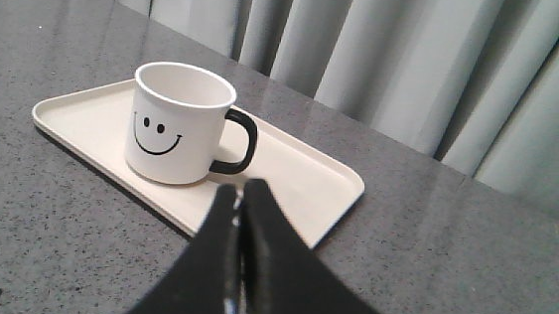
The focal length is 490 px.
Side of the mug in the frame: left.
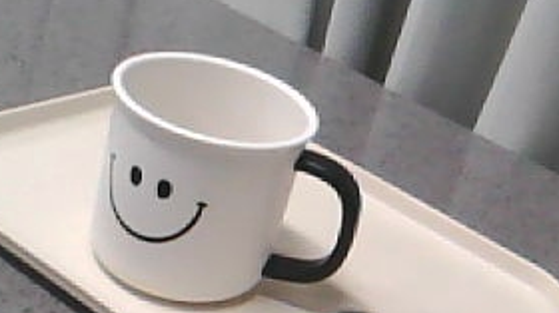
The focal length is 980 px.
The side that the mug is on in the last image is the left.
